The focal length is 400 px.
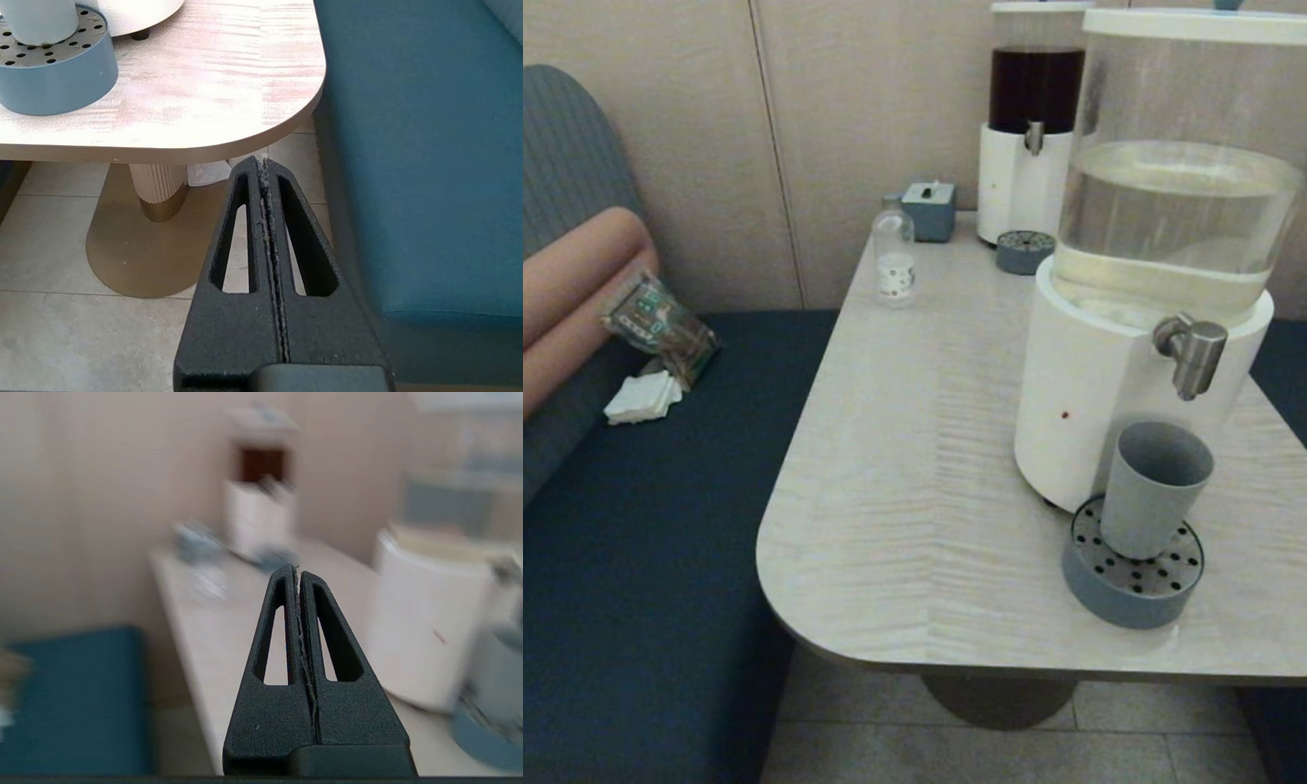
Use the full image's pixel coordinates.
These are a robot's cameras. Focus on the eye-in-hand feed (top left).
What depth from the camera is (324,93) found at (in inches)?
38.02

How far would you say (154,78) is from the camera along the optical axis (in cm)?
39.2

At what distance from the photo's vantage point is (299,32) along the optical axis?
460mm

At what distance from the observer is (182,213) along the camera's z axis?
118.8 cm

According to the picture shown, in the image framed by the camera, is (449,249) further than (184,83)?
Yes

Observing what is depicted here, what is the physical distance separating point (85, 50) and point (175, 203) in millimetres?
838

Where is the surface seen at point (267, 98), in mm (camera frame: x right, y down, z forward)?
(4, -90, 376)

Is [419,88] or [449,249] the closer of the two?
[449,249]

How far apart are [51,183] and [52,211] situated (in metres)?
0.12

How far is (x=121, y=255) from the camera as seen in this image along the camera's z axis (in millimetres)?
1083

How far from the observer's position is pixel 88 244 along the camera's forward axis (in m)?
1.10

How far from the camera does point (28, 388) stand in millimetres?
863

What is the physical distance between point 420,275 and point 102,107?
0.50 metres

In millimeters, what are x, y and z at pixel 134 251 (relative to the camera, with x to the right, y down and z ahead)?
(-356, 155, 1095)

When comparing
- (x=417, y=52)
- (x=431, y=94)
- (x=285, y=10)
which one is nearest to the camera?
(x=285, y=10)

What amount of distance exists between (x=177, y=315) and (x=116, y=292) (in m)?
0.17

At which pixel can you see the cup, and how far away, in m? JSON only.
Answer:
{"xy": [27, 1], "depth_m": 0.309}

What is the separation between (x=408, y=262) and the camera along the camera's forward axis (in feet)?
2.06
